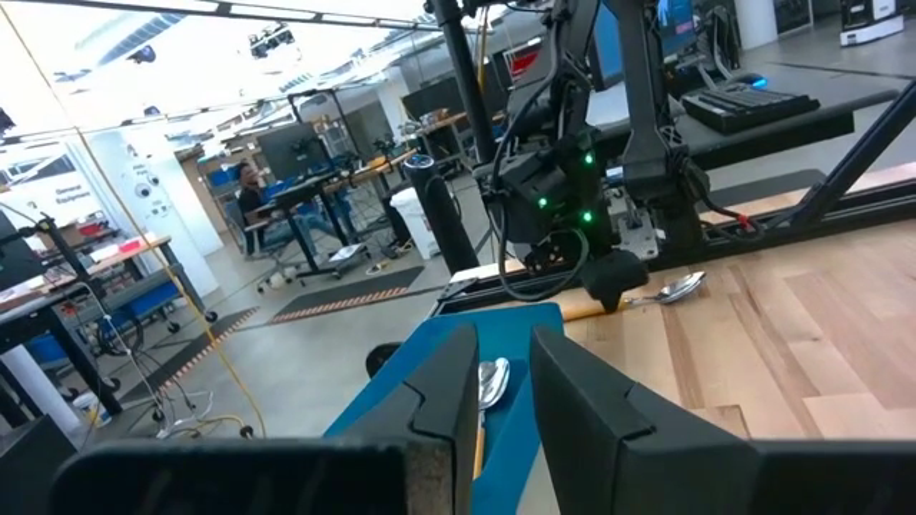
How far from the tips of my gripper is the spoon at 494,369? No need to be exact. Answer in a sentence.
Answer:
The spoon at 494,369 is 0.41 m away.
